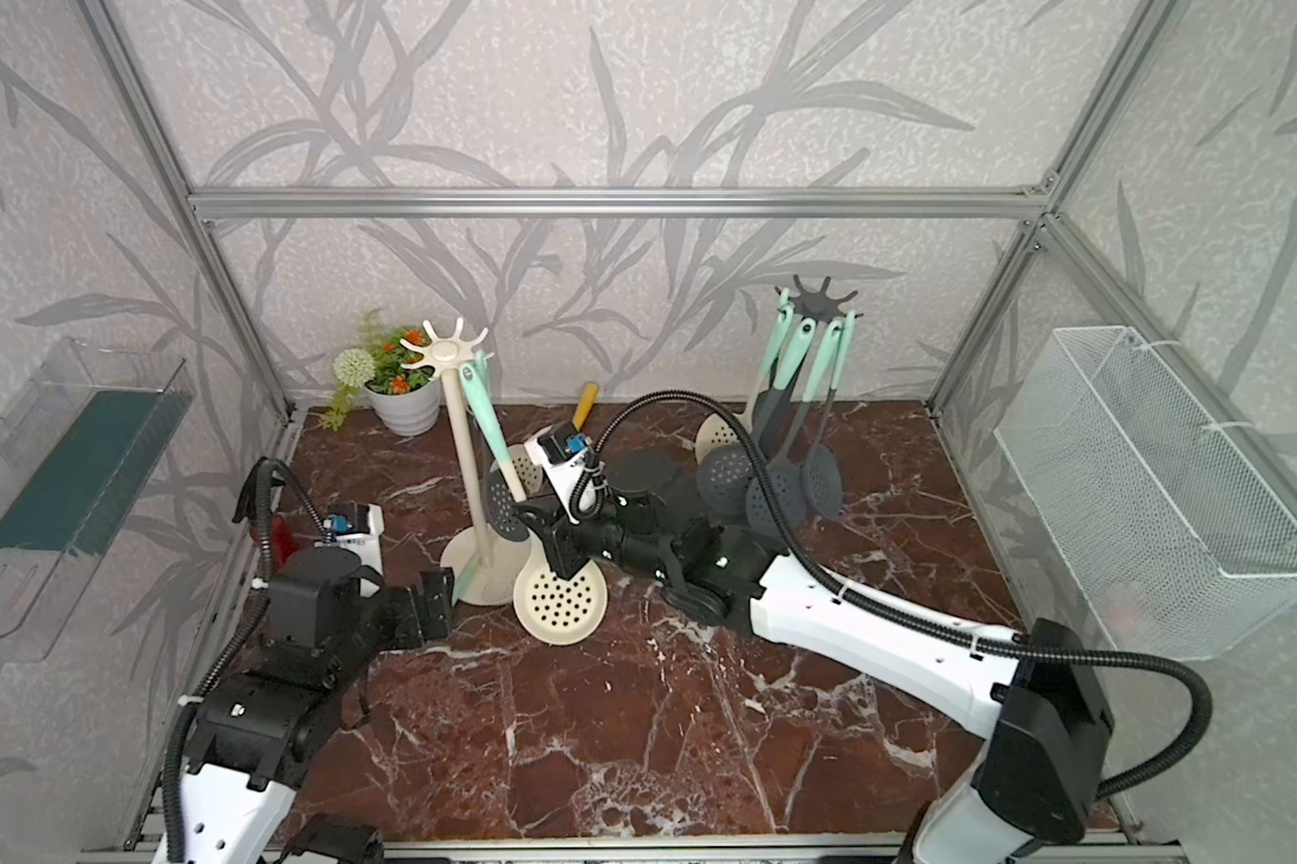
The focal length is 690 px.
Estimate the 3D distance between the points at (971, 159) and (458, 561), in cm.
90.7
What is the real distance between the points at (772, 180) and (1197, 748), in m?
0.787
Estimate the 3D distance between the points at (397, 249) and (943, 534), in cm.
93.6
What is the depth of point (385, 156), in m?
0.927
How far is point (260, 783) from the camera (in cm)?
45.8
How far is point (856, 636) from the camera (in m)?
0.499
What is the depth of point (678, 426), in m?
1.204
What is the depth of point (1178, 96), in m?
0.783
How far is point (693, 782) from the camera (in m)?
0.831
